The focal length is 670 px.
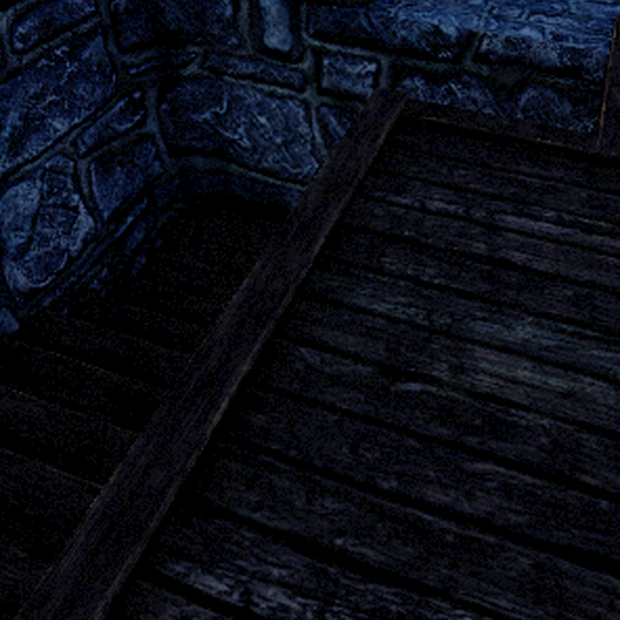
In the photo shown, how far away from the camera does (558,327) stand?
2.18 m

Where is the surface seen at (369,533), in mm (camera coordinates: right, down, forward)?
(161, 538, 1806)

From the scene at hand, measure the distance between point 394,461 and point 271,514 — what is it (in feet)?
1.15

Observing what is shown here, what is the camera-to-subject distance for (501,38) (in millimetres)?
3628

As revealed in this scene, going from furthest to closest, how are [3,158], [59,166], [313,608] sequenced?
[59,166] > [3,158] > [313,608]

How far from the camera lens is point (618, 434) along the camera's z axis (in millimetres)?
1936

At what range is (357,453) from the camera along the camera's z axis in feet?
6.39

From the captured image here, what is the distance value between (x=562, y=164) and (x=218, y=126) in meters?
3.02

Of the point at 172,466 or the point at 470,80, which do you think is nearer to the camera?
the point at 172,466

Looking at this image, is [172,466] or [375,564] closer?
[375,564]

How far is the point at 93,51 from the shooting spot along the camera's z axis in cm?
416

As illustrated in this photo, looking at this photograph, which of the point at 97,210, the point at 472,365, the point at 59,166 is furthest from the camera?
the point at 97,210

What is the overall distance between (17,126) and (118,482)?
272 centimetres

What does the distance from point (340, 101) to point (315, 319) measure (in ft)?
8.57

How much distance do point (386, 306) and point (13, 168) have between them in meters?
2.67

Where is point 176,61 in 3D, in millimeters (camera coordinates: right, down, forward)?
(-941, -1780, 4644)

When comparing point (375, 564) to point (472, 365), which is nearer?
point (375, 564)

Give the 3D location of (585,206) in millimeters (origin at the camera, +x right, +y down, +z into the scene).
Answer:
(1106, -417, 2558)

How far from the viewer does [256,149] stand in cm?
507

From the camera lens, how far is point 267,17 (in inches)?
164

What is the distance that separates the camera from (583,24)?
12.0 ft

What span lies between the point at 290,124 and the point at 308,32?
0.78m

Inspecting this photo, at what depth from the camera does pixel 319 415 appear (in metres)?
2.03
